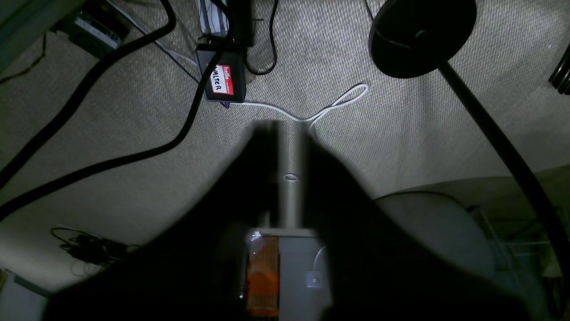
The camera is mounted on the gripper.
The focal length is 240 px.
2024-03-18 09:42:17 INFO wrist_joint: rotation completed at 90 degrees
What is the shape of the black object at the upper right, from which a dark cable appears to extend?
It is round, like a disc.
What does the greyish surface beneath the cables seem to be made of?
It seems to be made of woven fabric.
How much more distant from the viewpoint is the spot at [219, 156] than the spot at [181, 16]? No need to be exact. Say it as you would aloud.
Fourteen inches
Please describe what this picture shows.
The picture shows a dim view of a greyish textured surface with several dark cables, a small black box bearing a red and white label, a round black object and a thin pale cord, with a dark blurred shape in the lower middle.
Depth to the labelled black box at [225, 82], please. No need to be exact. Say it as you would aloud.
Twenty-two inches
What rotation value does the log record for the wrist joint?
The log records a rotation of 90 degrees.
